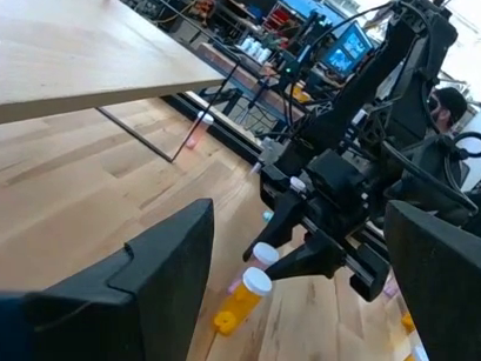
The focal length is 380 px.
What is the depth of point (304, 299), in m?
0.47
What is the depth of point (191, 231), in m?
0.08
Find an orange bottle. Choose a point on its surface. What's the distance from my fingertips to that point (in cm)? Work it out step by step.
Where the fingertips would meet: pixel (307, 219), depth ≈ 11.0 cm
Orange bottle: pixel (254, 288), depth ≈ 31.8 cm
Ahead = object depth - fingertip depth = 31.8 - 11.0 = 20.8 cm
Right of the fingertips ≈ -2.4 cm
Down from the fingertips ≈ 9.5 cm
Total distance = √(ahead² + right² + down²) = √(20.8² + (-2.4)² + 9.5²) = 23.0 cm
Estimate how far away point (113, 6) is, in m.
0.46
